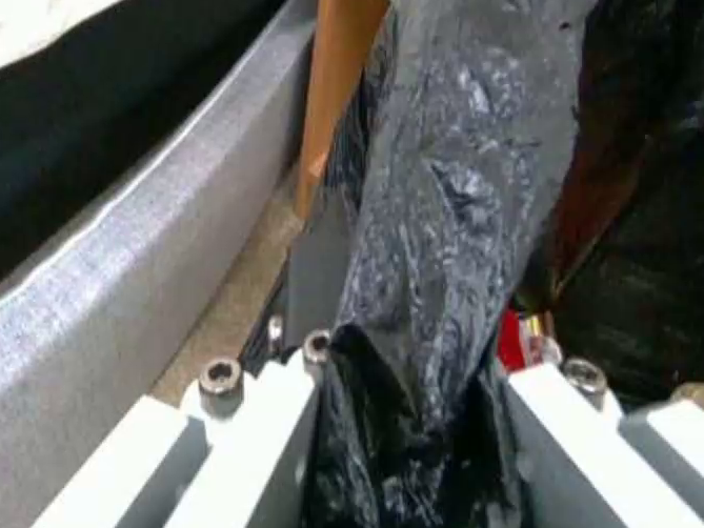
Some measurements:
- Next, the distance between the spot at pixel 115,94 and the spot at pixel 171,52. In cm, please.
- 6.3cm.
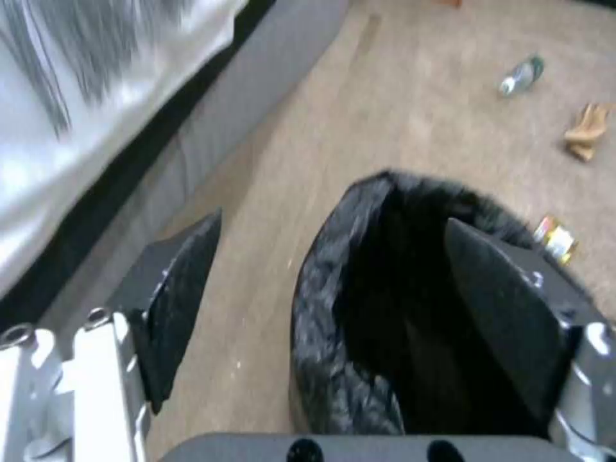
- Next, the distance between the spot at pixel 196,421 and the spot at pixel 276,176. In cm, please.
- 40.4cm.
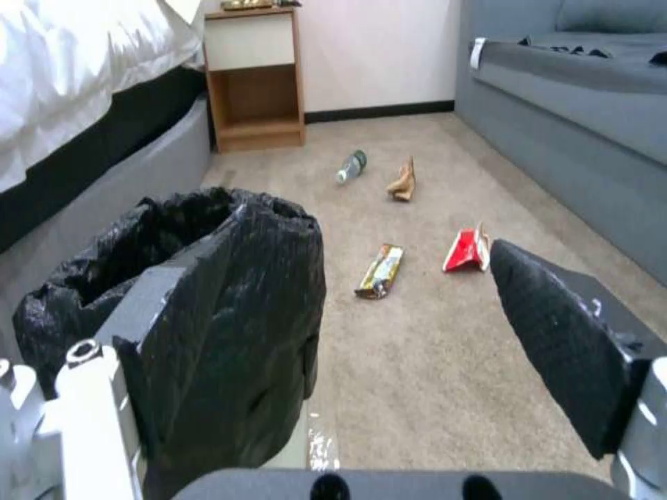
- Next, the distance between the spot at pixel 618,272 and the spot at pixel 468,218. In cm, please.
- 35.3cm.
